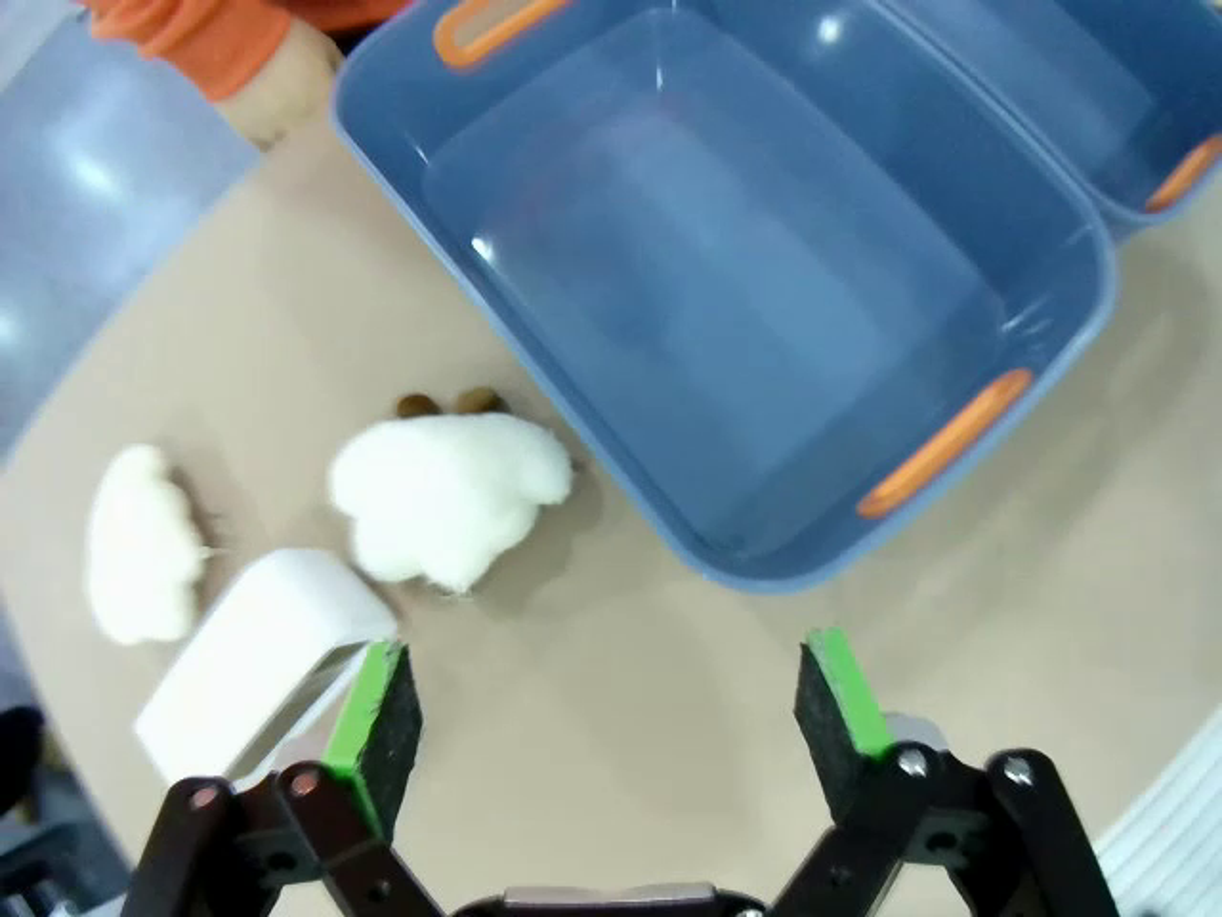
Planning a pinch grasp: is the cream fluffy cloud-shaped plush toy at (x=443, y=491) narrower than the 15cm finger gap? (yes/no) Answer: yes
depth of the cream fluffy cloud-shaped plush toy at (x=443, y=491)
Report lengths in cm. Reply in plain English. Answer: The scene depth at the cream fluffy cloud-shaped plush toy at (x=443, y=491) is 27.6cm.
